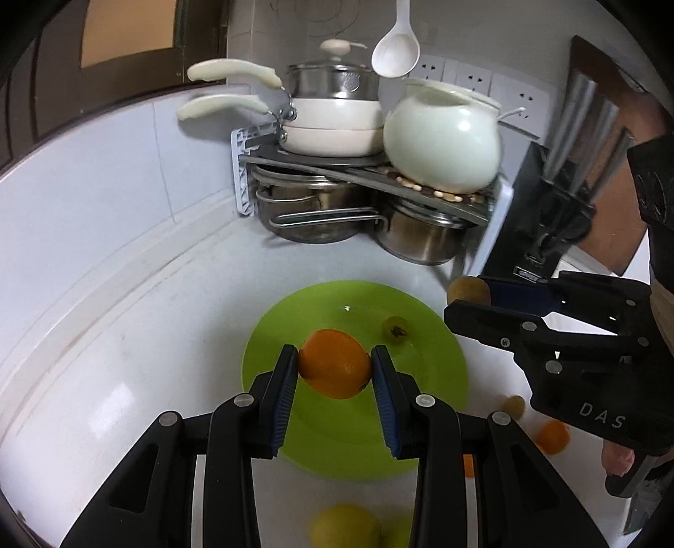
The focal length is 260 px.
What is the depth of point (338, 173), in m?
0.30
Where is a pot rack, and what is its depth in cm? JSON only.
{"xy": [249, 141], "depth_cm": 36.0}
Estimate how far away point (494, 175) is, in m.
0.24
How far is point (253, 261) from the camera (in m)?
0.36
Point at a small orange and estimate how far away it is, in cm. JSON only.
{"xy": [333, 362], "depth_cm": 10.6}
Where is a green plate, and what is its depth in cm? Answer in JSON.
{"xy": [333, 438], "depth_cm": 18.9}
